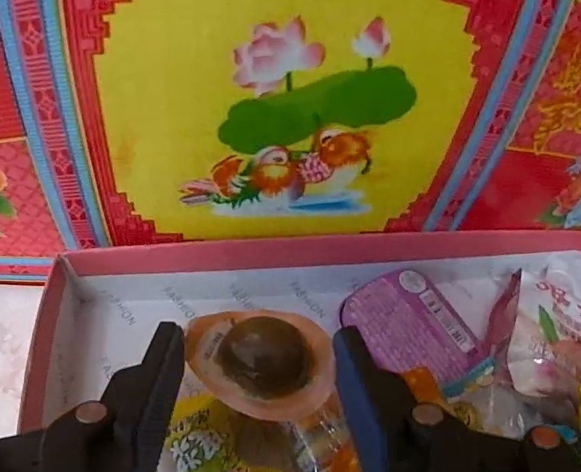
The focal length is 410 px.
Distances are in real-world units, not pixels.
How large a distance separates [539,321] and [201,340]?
0.13 meters

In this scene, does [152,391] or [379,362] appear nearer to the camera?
[152,391]

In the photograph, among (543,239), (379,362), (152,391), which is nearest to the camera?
(152,391)

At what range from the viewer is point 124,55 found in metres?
0.09

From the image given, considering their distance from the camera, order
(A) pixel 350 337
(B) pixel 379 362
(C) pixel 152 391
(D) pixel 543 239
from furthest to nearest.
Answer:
(D) pixel 543 239, (B) pixel 379 362, (A) pixel 350 337, (C) pixel 152 391

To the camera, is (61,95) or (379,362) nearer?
(61,95)

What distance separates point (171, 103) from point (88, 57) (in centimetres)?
2.8

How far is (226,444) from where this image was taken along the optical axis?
0.12 metres

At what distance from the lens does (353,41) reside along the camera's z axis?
10.1cm

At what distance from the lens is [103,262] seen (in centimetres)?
14.3

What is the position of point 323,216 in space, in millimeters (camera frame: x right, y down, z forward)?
(13, -7, 155)

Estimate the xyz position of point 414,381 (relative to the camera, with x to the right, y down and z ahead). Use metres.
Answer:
(0.041, 0.047, 0.122)

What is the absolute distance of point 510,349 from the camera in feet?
0.46

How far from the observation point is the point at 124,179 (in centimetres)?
12.6

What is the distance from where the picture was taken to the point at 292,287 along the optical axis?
174 millimetres

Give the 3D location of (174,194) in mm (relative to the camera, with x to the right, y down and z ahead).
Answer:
(-40, -14, 135)

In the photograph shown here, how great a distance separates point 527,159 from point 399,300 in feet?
0.26

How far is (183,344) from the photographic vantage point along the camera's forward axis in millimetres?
113

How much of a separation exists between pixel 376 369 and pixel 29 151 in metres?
0.12

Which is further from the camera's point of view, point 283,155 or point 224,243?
point 224,243

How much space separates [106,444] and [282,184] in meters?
0.10

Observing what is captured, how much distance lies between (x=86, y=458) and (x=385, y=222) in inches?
5.34

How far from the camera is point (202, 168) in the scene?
129mm
